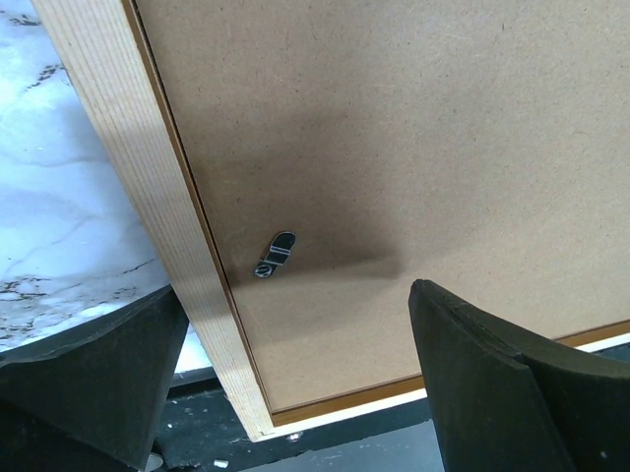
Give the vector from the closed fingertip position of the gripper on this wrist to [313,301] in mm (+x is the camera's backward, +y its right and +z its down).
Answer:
(-9, 5, 6)

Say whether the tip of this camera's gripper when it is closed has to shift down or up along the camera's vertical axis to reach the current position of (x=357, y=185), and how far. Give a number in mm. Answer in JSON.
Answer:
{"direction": "up", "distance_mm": 36}

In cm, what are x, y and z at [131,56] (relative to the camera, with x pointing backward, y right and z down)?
(-7.6, -3.7, -3.6)

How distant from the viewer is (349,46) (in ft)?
0.308

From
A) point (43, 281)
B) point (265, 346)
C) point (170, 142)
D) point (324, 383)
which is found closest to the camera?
point (170, 142)

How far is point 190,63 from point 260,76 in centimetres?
1.6

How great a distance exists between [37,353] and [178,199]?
1.80 inches

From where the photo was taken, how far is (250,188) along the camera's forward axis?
0.375 feet

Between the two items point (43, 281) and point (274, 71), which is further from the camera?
point (43, 281)

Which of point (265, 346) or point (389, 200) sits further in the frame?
point (265, 346)

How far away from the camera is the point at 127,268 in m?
0.137

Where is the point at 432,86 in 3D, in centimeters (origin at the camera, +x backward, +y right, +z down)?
(-10.6, 3.2, -4.3)

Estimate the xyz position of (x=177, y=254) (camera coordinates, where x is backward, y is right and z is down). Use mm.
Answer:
(-113, -41, 4)

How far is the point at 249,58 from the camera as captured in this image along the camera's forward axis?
90mm

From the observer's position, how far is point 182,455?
25.4 cm

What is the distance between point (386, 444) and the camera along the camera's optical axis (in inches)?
13.16

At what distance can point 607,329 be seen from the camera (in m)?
0.244

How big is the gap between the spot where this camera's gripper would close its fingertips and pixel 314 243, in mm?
23

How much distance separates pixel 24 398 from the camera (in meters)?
0.065

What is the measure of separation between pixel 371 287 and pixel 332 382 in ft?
0.257

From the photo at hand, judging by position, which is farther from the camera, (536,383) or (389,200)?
(389,200)

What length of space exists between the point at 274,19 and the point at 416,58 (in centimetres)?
3.8

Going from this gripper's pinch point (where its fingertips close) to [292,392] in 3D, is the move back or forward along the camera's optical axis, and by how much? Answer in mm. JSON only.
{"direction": "forward", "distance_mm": 60}

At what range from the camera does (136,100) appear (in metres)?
0.081

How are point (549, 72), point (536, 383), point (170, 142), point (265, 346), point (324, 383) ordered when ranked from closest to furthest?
point (536, 383) → point (170, 142) → point (549, 72) → point (265, 346) → point (324, 383)

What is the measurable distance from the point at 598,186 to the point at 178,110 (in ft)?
0.511

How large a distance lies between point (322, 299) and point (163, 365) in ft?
0.212
